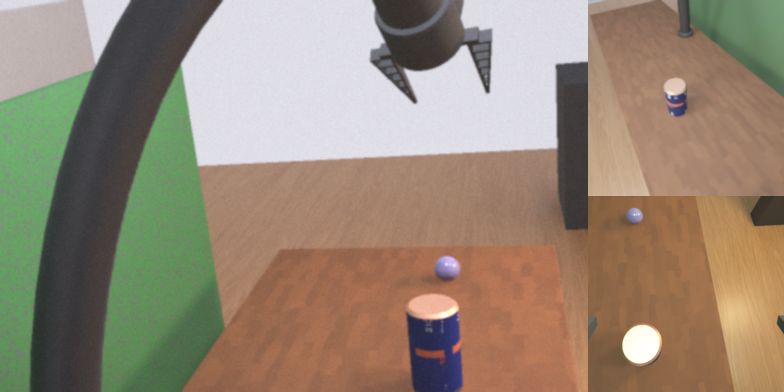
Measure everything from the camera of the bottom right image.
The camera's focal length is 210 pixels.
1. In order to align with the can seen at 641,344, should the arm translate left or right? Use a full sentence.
Compared with the jaws, the can seen at 641,344 is off to the left.
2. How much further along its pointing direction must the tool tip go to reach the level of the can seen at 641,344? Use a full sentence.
The fingertips would draw even with the can seen at 641,344 after a forward move of 200 mm.
